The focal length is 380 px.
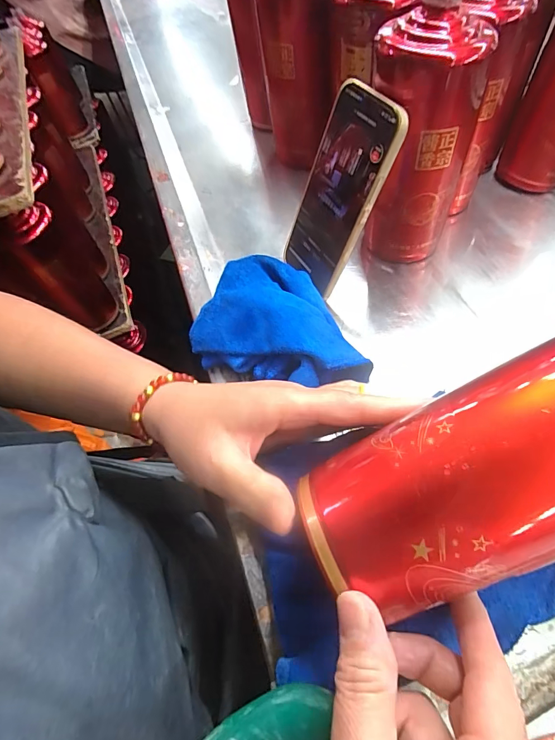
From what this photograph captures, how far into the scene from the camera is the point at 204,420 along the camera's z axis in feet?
0.704

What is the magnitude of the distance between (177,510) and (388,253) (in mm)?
303

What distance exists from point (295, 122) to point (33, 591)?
1.651 ft

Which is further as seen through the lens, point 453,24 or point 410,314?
point 410,314

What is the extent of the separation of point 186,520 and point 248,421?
0.169 metres

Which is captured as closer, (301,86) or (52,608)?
(52,608)

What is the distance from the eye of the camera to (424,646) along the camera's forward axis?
0.160 metres

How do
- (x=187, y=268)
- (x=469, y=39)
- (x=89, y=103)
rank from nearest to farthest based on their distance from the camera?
(x=469, y=39) < (x=187, y=268) < (x=89, y=103)

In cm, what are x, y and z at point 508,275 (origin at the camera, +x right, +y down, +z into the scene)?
(22.5, -9.2, 35.1)

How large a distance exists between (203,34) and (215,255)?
102.3 centimetres

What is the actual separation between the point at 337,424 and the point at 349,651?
10.3cm

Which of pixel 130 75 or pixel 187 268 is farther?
pixel 130 75

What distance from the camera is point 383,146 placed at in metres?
0.268

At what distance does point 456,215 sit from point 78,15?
1.396 metres

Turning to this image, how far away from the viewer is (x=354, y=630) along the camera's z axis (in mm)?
141

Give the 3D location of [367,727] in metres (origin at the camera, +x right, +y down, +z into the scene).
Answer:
(0.031, 0.118, 0.122)

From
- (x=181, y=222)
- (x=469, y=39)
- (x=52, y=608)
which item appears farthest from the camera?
(x=181, y=222)

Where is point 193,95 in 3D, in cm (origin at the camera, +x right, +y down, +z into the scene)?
(-27.0, -93.2, 136.1)

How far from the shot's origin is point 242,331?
1.013 feet

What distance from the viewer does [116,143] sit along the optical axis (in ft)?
3.683

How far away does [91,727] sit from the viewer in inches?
6.53

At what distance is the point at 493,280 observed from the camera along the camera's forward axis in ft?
1.145

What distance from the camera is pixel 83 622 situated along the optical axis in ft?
0.576
